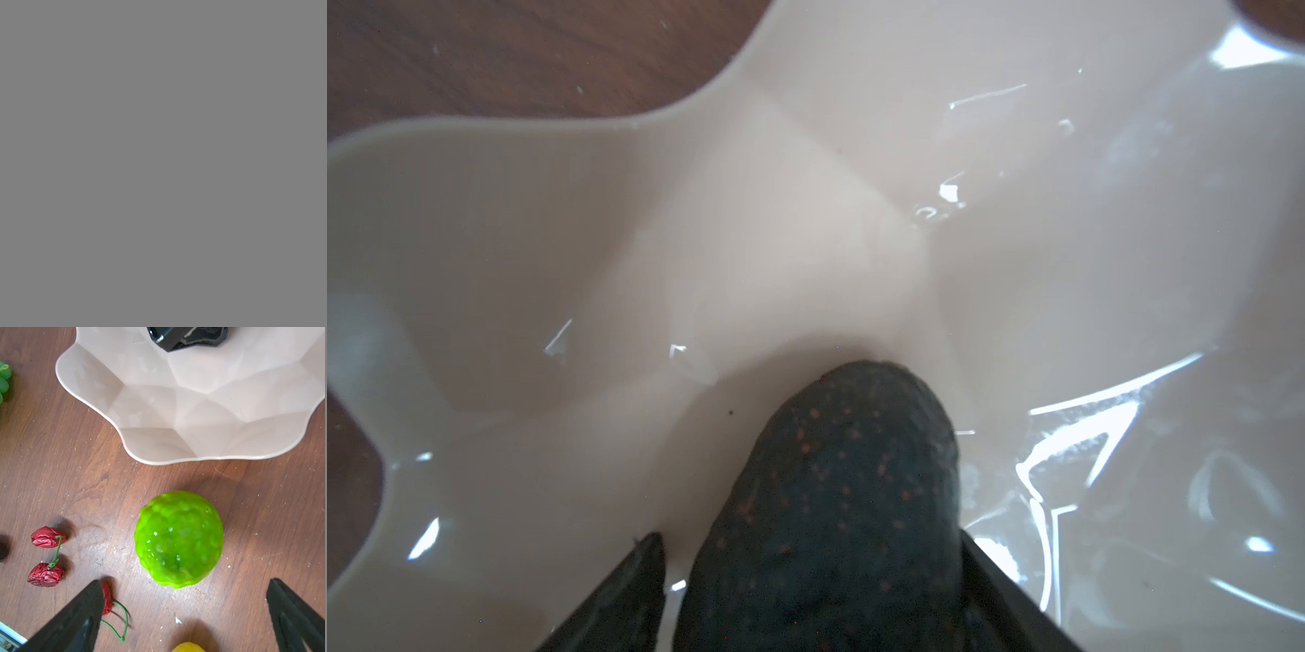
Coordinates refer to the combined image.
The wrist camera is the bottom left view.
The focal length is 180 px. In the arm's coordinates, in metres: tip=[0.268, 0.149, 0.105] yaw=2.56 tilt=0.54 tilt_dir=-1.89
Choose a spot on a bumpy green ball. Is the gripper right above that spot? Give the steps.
Bumpy green ball: at (178, 537)
Going straight down, the gripper lands at: (191, 565)
Offset right in the image ≈ -0.007 m
Offset up in the image ≈ 0.018 m
Image right, in the arm's axes = (cos(yaw), sin(yaw)) = (cos(2.56), sin(2.56)) = (-0.836, 0.549)
Image up, in the arm's axes = (-sin(yaw), cos(yaw)) = (-0.549, -0.836)
Move = offset right × image right + offset up × image up = -0.007 × (-0.836, 0.549) + 0.018 × (-0.549, -0.836) = (-0.004, -0.019) m
Target = tip + move = (0.268, 0.149) + (-0.004, -0.019) = (0.264, 0.130) m
Distance to move = √((-0.004)² + (-0.019)²) = 0.019 m
Lined up (within 0.02 m)? 0.019 < 0.02, so yes
